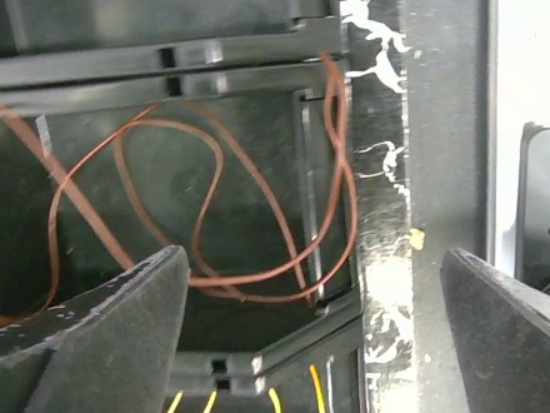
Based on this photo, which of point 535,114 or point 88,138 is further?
point 88,138

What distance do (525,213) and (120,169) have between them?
209 millimetres

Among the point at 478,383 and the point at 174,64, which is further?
the point at 174,64

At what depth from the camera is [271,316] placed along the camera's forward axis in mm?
225

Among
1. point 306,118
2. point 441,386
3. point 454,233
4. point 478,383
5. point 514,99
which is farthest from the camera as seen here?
point 441,386

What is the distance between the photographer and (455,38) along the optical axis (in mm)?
228

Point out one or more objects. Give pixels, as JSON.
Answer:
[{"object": "yellow strand", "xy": [320, 408]}]

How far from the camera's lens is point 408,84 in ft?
0.77

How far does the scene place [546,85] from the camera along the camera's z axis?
21.5 cm

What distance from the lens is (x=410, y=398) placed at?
280 millimetres

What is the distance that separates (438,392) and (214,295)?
0.15m

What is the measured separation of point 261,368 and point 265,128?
4.53 inches

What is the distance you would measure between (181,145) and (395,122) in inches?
4.34

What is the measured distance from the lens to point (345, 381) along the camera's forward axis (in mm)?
240

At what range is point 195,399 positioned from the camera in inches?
12.08

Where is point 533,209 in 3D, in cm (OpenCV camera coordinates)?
(12.4, 0.2, 22.5)

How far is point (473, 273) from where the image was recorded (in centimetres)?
12.2

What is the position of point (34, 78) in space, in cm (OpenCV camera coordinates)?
(-8.5, -4.6, 18.0)
